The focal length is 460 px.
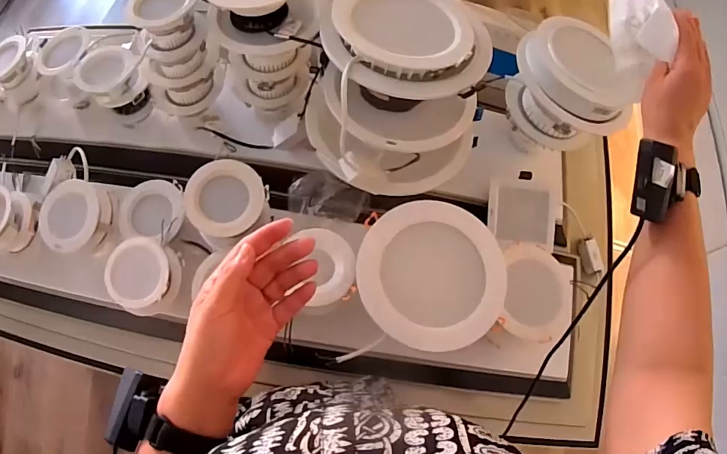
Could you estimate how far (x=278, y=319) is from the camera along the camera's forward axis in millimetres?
386

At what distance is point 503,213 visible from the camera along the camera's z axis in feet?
2.062

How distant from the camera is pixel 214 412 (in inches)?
12.69

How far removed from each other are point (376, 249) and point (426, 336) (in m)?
0.108

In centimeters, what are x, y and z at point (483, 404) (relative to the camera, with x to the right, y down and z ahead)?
(16.8, 24.5, 59.4)

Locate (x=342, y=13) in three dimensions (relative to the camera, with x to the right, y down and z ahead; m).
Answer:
(-0.021, -0.205, 0.408)

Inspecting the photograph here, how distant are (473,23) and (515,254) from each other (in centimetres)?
28.5

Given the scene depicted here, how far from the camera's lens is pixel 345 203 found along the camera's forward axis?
626 millimetres

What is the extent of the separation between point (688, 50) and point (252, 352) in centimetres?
48.2

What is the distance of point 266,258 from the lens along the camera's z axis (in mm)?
377

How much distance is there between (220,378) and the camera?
0.325 metres

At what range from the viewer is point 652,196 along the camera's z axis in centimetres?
33.4

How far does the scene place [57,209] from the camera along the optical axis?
1.569 ft

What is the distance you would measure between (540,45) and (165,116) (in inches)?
20.33

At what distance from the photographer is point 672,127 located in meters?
0.350

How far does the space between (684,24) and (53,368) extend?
63.83 inches

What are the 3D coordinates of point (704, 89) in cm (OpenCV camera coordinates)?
(32.0, -14.3, 33.8)
